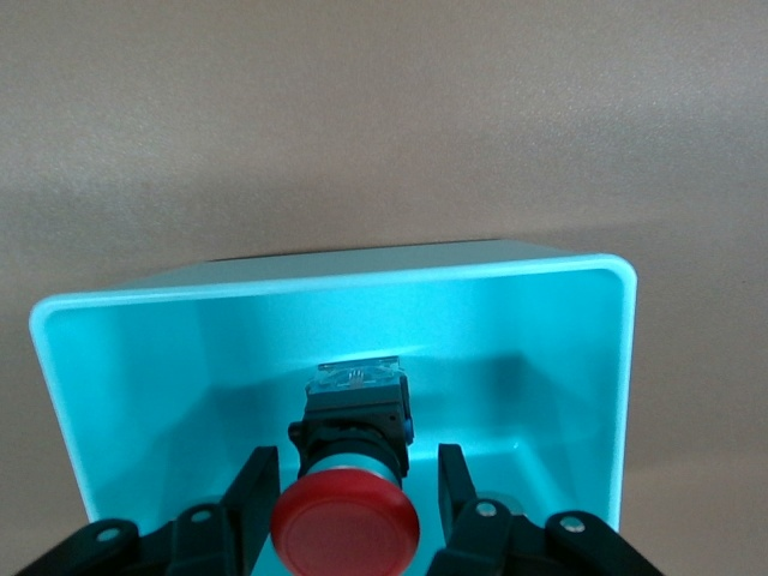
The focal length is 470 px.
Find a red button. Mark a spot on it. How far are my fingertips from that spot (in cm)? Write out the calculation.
Where the fingertips would meet: at (358, 469), depth: about 16.4 cm
Red button: at (342, 522), depth: about 11.2 cm
Forward = object depth - fingertip depth = 11.2 - 16.4 = -5.2 cm
Right of the fingertips: about -0.1 cm
Down from the fingertips: about -0.7 cm
Total distance = sqrt(forward^2 + right^2 + down^2) = sqrt((-5.2)^2 + (-0.1)^2 + (-0.7)^2) = 5.2 cm
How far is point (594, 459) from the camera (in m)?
0.130
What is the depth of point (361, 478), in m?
0.114
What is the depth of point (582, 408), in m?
0.135
